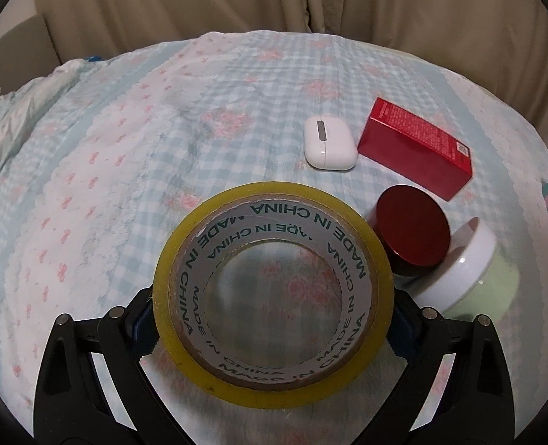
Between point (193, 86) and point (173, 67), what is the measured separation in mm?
124

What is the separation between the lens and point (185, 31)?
0.463 metres

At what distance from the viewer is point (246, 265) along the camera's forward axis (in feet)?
0.437

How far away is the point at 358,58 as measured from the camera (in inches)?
11.88

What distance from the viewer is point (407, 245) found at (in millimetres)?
98

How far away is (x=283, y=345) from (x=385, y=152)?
0.536ft

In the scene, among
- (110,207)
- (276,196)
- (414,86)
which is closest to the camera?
(276,196)

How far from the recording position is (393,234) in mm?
103

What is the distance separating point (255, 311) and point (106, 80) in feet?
1.942

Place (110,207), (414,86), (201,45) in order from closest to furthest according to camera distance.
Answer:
(110,207), (414,86), (201,45)

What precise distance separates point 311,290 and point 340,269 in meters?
0.032

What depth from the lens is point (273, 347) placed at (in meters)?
0.109

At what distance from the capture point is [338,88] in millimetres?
239

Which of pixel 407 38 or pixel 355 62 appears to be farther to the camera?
pixel 407 38

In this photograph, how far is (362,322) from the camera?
0.251 ft

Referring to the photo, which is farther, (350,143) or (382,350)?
(350,143)

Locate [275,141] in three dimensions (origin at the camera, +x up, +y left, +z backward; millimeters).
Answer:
(71, -1, -188)

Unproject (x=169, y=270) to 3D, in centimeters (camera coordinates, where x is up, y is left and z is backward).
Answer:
(-2.0, 4.3, -8.3)

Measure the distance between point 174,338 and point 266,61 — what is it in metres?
0.369

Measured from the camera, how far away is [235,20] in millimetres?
426

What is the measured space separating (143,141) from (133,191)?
6.8 cm

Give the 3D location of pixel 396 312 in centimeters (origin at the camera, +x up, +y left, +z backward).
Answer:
(-3.8, -5.0, -7.7)

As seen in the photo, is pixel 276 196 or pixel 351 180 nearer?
pixel 276 196
